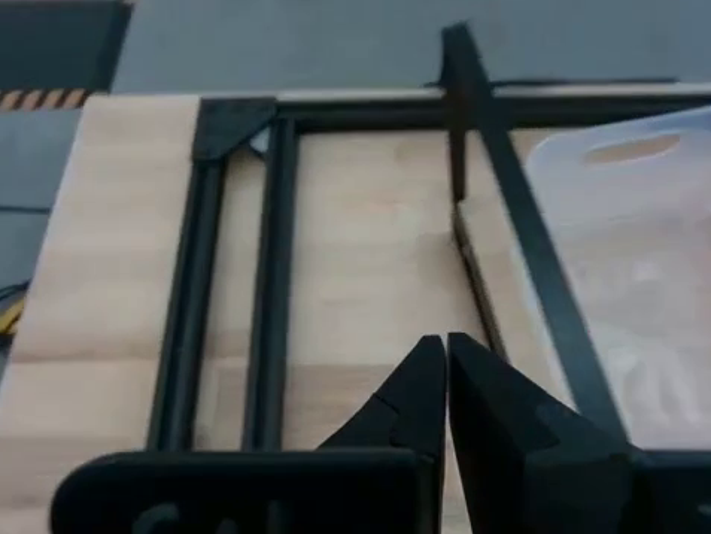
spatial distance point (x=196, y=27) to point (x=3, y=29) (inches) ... 25.8
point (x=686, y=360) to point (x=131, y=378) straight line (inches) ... 14.4
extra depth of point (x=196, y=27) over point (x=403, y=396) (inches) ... 63.8
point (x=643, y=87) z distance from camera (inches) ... 15.1
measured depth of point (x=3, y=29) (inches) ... 68.9
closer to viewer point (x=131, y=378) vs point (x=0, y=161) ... point (x=131, y=378)
